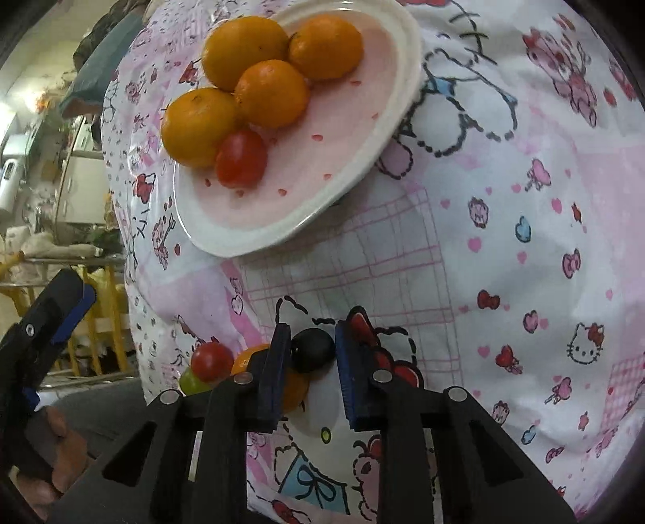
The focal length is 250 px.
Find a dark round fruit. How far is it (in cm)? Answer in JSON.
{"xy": [312, 346], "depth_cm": 11.5}
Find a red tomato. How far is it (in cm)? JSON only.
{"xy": [240, 162], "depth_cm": 13.2}
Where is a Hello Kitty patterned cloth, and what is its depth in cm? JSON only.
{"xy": [484, 257], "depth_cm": 7.1}
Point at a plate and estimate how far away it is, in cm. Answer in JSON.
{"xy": [319, 157], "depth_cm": 12.0}
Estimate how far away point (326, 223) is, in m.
0.112
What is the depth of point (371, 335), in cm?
10.2
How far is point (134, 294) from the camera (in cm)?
24.7
